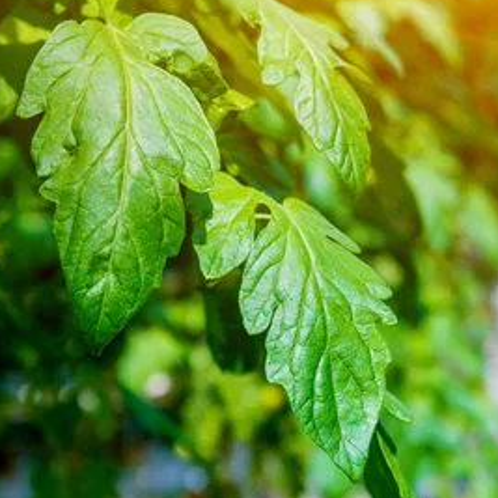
**the green leaf at pixel <114, 166> how wide
Answer in mm.**
67 millimeters

**the depth at the green leaf at pixel <114, 166>, in mm?**
573 millimeters

